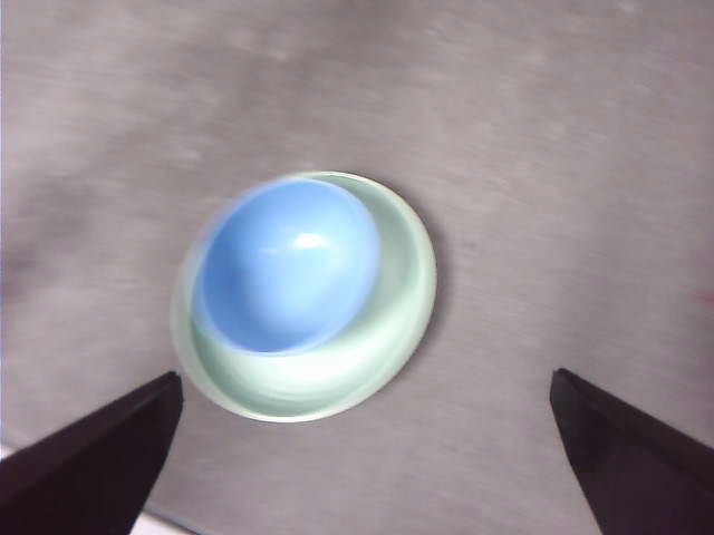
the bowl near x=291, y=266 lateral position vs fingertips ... Left by 2.4 inches.
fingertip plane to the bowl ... 11.1 inches.
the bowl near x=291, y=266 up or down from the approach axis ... Down.
